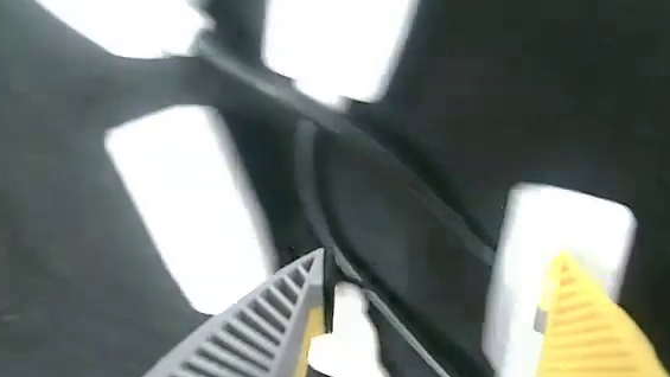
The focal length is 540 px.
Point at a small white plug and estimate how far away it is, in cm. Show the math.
Position in the image: (344, 355)
Edges: (319, 372), (378, 349)
Size in pixels = √((378 − 319)² + (372 − 349)²) = 63 px
Real size ≈ 1.7 cm
Depth = focal length × real size ÷ size in pixels = 540 × 1.7 ÷ 63 = 14.6 cm
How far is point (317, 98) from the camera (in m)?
0.13
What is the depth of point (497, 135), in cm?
13.8
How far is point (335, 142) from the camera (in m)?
0.14
